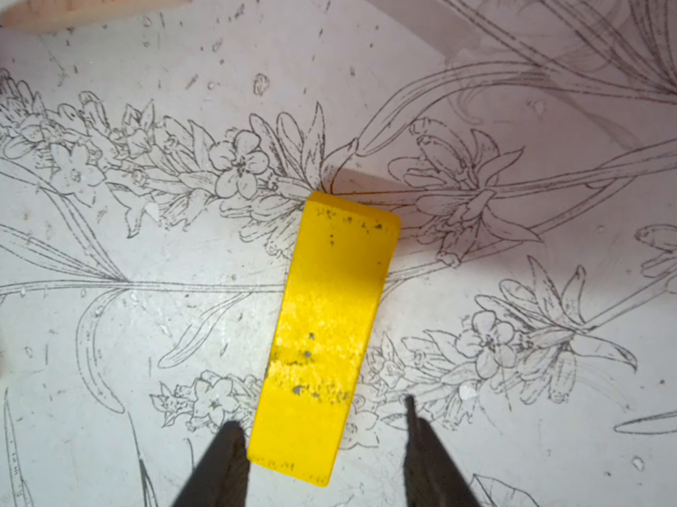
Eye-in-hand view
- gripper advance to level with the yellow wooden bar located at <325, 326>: 48mm
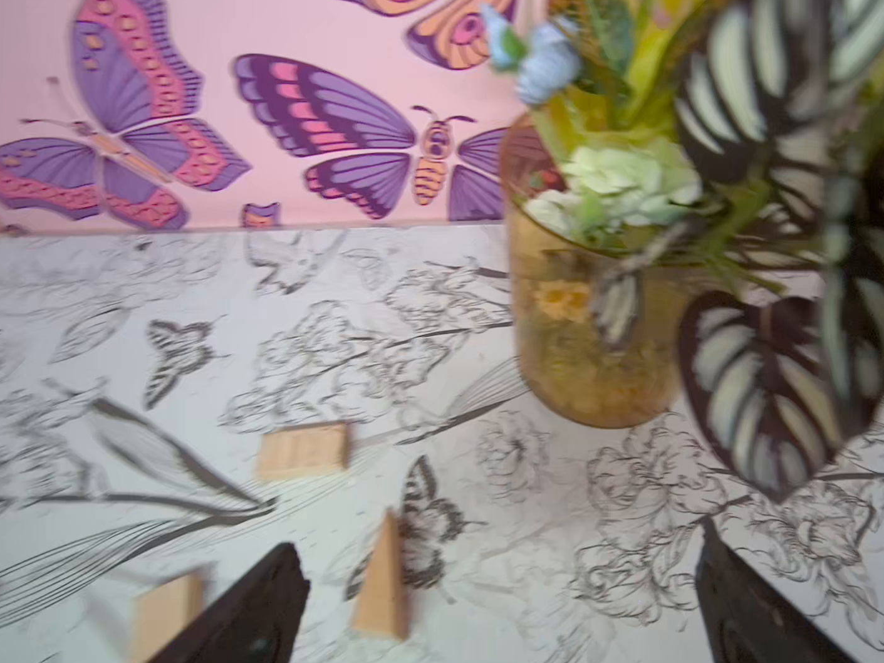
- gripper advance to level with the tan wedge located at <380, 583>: 88mm
